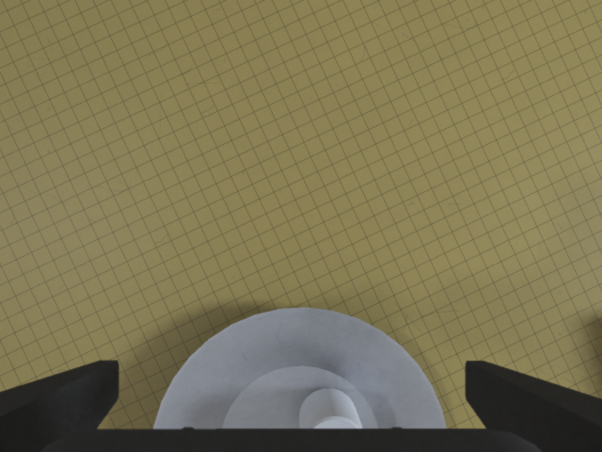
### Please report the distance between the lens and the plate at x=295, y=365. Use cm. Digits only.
27.5

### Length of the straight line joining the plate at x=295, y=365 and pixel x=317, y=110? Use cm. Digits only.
14.9

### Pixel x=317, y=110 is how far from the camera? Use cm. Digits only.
28.0

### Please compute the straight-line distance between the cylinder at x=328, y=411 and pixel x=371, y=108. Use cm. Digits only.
16.9

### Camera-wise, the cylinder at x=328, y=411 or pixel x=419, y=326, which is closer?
cylinder at x=328, y=411

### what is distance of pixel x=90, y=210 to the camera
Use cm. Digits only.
27.6

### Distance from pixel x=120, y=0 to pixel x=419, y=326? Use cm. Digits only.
25.9

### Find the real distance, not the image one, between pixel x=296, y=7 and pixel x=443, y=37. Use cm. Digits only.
8.8

